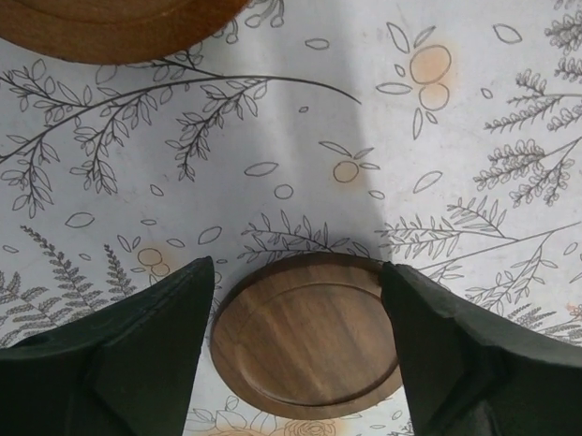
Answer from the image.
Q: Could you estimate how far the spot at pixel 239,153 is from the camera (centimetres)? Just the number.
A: 13.4
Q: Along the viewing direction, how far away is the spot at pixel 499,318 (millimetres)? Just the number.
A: 89
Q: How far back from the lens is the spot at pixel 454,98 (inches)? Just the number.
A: 5.0
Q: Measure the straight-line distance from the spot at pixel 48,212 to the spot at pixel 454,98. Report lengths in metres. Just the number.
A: 0.142
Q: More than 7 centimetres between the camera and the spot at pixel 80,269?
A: yes
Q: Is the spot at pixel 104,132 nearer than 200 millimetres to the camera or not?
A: yes
